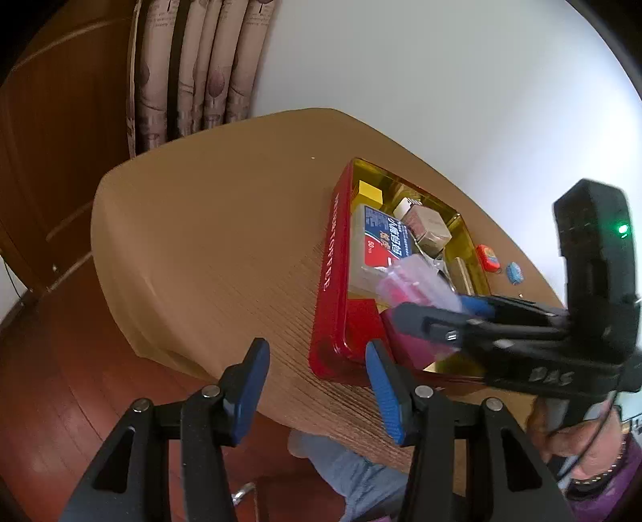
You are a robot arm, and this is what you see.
Question: Tell me the depth offset from pixel (326, 273) to pixel (257, 145).
Answer: 5.1 in

Question: Compare the depth of pixel (460, 183) and pixel (332, 223). Which is farther?
Answer: pixel (460, 183)

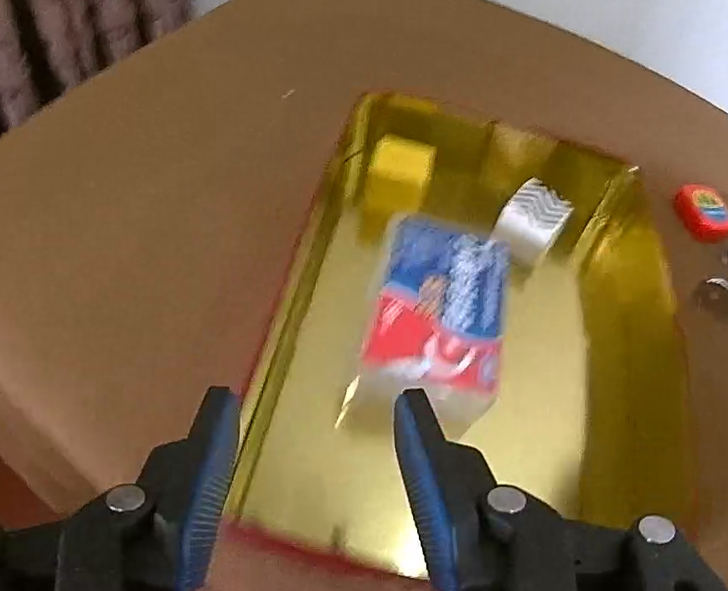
Question: Tell me the depth offset from pixel (519, 498) to pixel (41, 424).
Answer: 6.2 in

Question: Compare the depth of pixel (296, 80) and pixel (521, 589). Which is farther?
Answer: pixel (296, 80)

